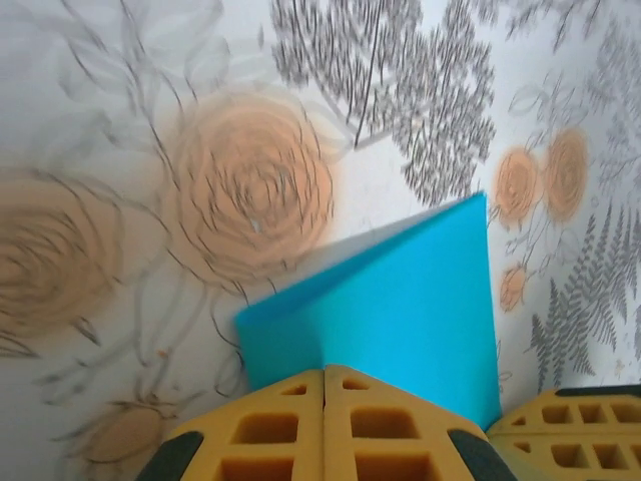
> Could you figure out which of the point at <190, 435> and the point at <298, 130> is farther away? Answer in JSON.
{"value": "point at <298, 130>"}
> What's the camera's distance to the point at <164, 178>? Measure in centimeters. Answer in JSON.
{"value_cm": 7.3}
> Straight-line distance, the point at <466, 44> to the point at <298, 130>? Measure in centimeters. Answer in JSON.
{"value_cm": 6.7}
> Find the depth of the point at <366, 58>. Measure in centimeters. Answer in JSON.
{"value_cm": 9.6}
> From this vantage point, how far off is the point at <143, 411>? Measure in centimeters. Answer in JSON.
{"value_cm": 7.6}
